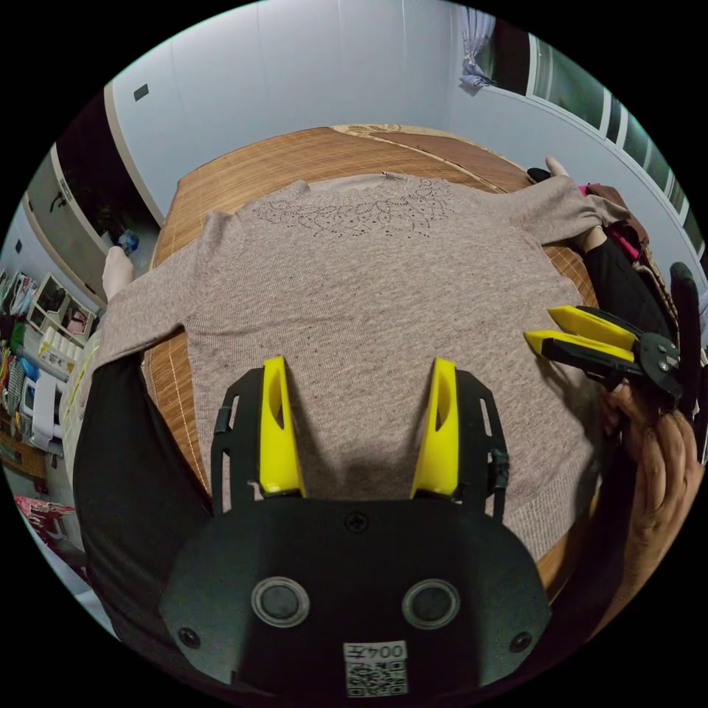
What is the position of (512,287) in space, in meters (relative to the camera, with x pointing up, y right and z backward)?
(0.114, 0.243, -0.263)

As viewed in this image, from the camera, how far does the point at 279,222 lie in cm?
32.1

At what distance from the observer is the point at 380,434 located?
7.66 inches

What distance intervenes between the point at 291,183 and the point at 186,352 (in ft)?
1.615

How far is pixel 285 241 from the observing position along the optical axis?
0.974ft

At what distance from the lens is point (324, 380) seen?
0.213 m

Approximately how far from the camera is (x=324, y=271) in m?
0.268

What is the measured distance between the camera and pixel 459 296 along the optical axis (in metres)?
0.254

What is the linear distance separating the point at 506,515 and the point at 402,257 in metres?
0.358

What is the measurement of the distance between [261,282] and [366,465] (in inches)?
10.40

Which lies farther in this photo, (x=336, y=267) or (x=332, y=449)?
(x=336, y=267)

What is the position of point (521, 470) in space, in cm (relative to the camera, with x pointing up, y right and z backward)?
(-12.4, 18.3, -17.0)

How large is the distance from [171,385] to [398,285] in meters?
0.328

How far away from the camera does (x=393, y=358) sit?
0.223 metres

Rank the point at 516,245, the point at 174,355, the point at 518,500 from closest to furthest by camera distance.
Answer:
1. the point at 518,500
2. the point at 174,355
3. the point at 516,245

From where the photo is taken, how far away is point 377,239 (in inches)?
11.66

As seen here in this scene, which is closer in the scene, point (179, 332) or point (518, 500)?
point (518, 500)

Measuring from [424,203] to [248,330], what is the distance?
41.7 centimetres

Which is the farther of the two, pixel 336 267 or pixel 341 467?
pixel 336 267

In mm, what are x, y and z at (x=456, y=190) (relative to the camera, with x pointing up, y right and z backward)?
(431, 249, -388)

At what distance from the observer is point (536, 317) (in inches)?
9.59

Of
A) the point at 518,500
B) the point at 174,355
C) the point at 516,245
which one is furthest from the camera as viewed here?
the point at 516,245

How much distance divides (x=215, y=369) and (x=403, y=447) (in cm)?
22.6
